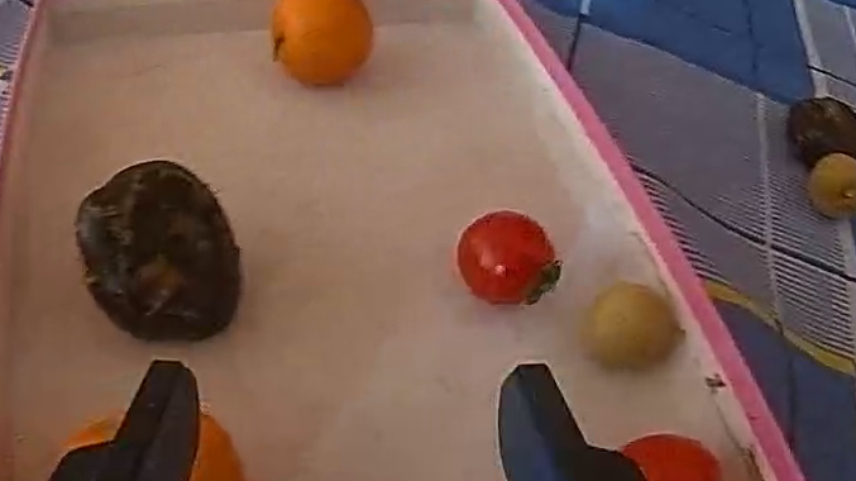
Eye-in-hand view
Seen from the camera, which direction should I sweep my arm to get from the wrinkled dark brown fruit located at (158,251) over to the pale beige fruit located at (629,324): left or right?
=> right
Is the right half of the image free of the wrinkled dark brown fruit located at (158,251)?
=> yes
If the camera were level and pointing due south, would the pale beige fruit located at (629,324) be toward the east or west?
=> west
